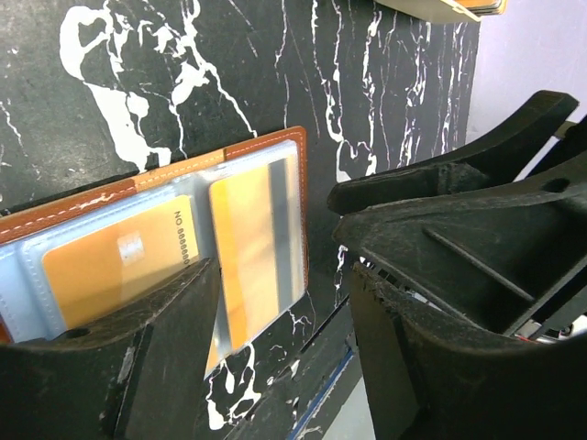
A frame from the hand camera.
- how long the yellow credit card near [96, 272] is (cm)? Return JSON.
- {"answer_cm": 5.1}
